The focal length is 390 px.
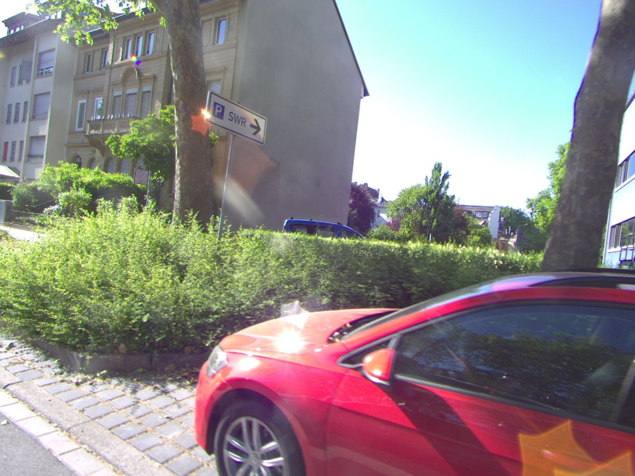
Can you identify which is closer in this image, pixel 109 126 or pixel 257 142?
pixel 257 142

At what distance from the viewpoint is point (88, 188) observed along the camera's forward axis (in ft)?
63.1

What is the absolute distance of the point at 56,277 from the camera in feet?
15.9

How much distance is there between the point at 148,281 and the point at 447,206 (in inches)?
1536

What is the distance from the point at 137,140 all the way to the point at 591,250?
17249 mm

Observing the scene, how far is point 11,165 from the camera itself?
99.7ft

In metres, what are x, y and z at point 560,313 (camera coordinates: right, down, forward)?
(0.94, 0.28, 1.49)

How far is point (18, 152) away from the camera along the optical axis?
97.8 feet

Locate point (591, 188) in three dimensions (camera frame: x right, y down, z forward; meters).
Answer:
(2.80, -0.49, 3.95)

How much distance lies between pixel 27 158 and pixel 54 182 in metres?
8.13

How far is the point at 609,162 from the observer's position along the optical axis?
3907mm

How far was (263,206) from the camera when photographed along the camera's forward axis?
20713mm

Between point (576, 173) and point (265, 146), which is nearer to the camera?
point (576, 173)

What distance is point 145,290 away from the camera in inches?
174

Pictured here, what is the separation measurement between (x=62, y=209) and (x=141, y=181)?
33.1 feet

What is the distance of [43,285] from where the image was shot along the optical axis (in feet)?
14.2

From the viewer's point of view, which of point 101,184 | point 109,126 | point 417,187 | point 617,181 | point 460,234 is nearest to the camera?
point 617,181

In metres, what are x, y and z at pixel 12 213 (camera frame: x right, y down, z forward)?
(-15.58, -1.18, 20.40)

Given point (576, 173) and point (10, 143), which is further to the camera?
point (10, 143)

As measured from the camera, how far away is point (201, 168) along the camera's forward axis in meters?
7.03

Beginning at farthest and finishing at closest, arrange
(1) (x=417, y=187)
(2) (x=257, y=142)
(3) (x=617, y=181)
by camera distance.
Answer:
(1) (x=417, y=187)
(2) (x=257, y=142)
(3) (x=617, y=181)

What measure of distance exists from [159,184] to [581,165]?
18.0 m

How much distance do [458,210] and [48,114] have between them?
4143 centimetres
